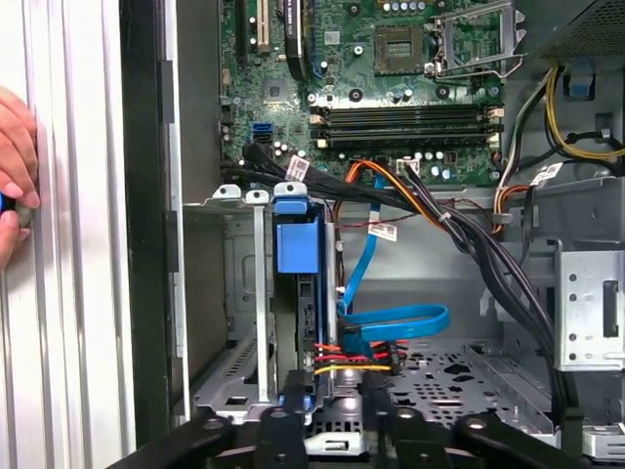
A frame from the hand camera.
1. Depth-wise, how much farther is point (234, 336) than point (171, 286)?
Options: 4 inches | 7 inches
7 inches
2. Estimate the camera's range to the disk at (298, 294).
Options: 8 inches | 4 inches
8 inches
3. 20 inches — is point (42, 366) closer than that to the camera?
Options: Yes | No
Yes
